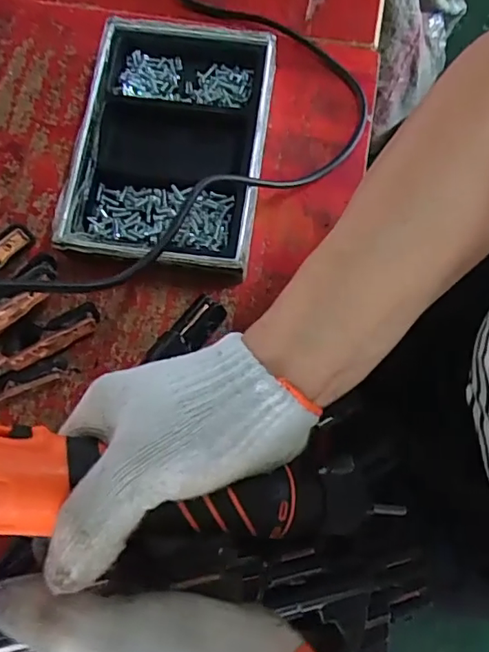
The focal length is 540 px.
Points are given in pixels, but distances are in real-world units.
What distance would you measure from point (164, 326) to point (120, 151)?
6.06 inches

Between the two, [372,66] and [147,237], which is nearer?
[147,237]

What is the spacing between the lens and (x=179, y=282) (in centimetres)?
46.2

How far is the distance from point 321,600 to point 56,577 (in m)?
0.208

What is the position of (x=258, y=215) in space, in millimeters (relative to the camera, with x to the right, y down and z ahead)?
(13, -99, 475)

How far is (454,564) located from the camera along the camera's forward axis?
0.451 m

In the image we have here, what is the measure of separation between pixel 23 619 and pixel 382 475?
258 mm

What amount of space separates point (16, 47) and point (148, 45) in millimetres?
133

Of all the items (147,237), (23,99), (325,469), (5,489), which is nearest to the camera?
(5,489)

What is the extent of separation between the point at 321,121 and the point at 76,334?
0.290 metres

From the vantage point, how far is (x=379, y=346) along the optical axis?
0.273 m

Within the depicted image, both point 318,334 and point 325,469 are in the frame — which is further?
point 325,469

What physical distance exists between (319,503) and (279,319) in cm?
11.9

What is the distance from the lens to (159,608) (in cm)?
23.4

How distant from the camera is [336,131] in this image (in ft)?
1.626

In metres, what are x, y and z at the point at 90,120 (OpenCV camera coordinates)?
(-0.130, -0.174, 0.450)

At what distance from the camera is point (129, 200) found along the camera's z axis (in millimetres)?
465

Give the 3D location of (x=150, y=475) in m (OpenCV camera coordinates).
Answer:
(-0.038, 0.060, 0.218)

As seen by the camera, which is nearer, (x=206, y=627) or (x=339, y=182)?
(x=206, y=627)

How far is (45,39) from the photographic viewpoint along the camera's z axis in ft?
1.681

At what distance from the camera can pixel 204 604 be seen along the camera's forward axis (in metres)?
0.239

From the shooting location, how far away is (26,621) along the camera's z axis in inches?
9.56

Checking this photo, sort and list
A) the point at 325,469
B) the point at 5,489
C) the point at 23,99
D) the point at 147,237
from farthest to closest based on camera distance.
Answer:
the point at 23,99
the point at 147,237
the point at 325,469
the point at 5,489
